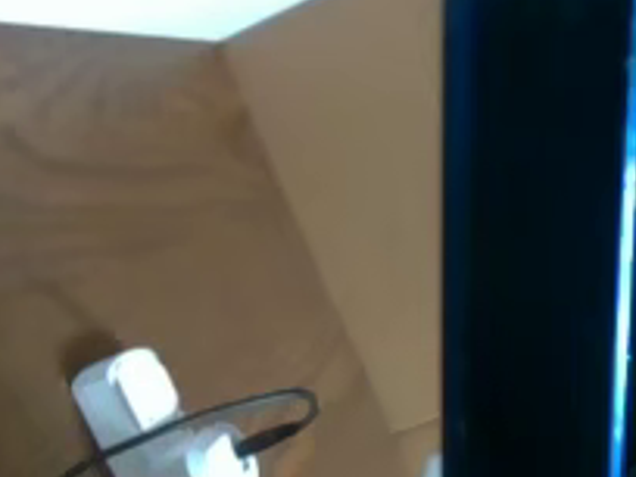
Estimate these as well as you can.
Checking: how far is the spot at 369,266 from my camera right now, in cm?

The spot at 369,266 sits 100.3 centimetres from the camera.

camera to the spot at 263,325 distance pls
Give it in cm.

In camera coordinates, the spot at 263,325 has a depth of 84.9 centimetres.

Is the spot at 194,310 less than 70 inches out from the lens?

Yes

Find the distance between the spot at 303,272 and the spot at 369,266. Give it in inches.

The vector from the spot at 303,272 to the spot at 369,266 has a length of 2.7 inches.

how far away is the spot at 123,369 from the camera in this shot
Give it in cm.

Seen from the camera, the spot at 123,369 lies at a depth of 58.6 centimetres.

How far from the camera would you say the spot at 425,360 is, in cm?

From where the picture was taken, the spot at 425,360 is about 100.3 centimetres away.

